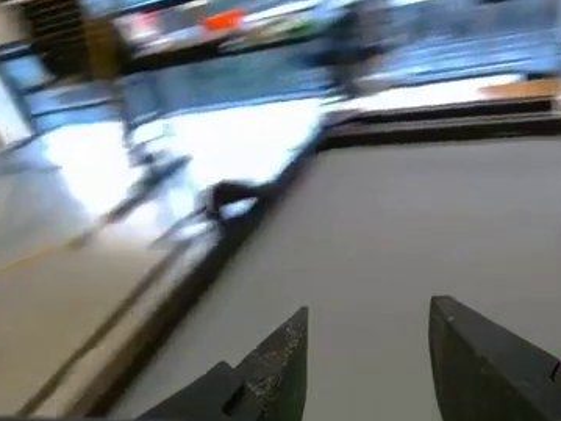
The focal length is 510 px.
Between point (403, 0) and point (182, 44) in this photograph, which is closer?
point (182, 44)

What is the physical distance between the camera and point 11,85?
403.0cm

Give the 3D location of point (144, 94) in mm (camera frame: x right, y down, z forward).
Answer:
(-899, -766, 3459)

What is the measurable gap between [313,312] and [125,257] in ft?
7.096

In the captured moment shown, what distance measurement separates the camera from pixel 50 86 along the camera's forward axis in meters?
2.399

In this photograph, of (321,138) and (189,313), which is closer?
(189,313)

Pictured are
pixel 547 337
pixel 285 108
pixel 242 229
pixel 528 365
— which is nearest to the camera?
pixel 528 365

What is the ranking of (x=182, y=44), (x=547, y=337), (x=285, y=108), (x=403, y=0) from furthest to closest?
(x=285, y=108), (x=403, y=0), (x=182, y=44), (x=547, y=337)

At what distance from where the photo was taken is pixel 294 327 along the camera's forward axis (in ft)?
0.293

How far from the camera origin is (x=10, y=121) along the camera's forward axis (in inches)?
164.93

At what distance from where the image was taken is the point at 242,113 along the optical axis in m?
3.719

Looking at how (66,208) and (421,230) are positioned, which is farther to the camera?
(66,208)

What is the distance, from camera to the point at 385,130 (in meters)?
0.598

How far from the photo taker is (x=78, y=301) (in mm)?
2180

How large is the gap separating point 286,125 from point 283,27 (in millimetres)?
1427

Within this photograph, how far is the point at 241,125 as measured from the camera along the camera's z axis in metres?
3.637

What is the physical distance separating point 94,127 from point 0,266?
152.4 centimetres

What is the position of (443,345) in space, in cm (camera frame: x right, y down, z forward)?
(3.0, 2.4, 8.9)

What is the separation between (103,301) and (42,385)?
1.446 feet

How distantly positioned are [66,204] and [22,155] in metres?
1.095

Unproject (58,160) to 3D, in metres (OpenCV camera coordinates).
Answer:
(-1.629, -0.364, 3.837)

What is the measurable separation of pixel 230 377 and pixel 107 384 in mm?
317

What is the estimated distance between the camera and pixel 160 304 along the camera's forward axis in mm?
411
